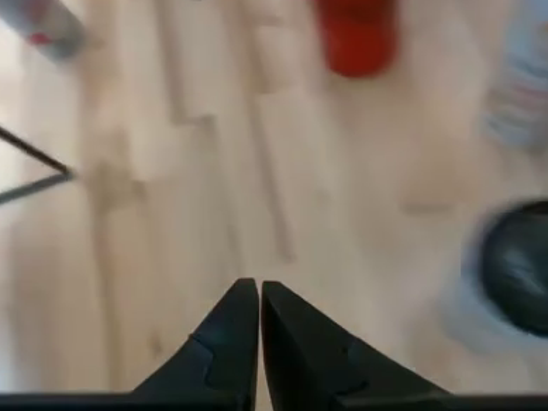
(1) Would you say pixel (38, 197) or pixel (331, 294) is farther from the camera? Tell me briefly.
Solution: Pixel (38, 197), I'd say.
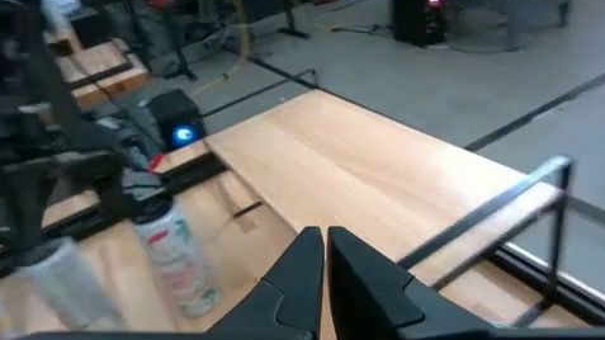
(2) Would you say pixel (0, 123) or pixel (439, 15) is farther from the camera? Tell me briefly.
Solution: Pixel (439, 15), I'd say.
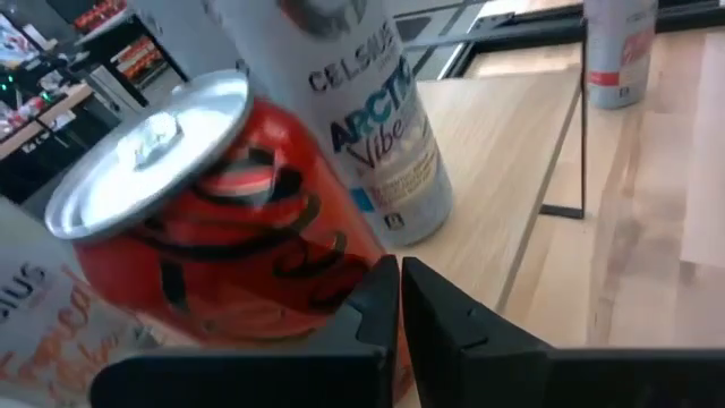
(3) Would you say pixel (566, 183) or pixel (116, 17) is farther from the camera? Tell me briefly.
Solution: Pixel (116, 17), I'd say.
